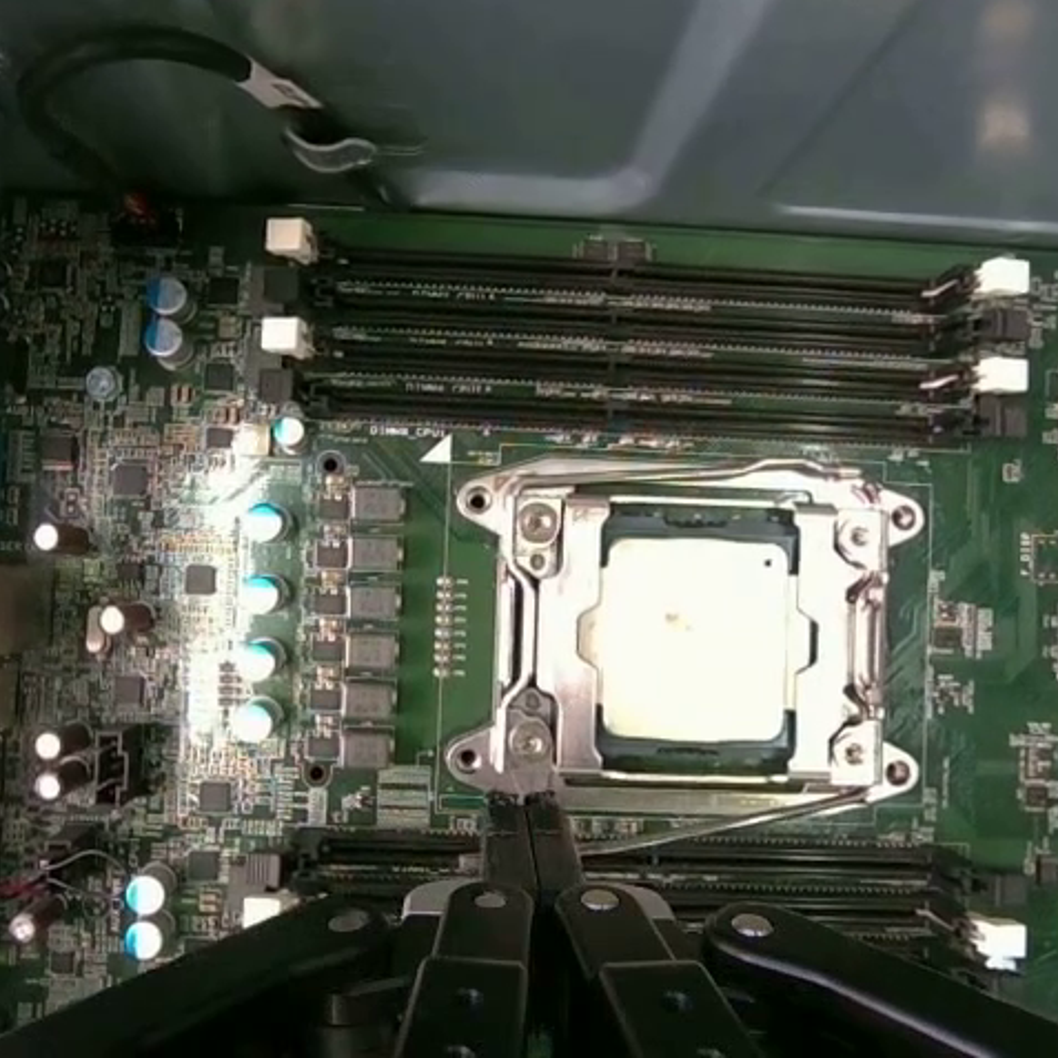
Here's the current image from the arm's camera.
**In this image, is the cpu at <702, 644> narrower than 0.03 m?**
no

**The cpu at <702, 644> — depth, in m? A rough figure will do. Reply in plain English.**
The cpu at <702, 644> appears at a camera distance of 0.19 m.

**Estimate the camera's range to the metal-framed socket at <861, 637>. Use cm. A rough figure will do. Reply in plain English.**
The distance between the lens and the metal-framed socket at <861, 637> is 19 cm.

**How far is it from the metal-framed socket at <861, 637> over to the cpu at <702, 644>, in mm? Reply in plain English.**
In the real scene, the metal-framed socket at <861, 637> and the cpu at <702, 644> are separated by 36 mm, point to point.

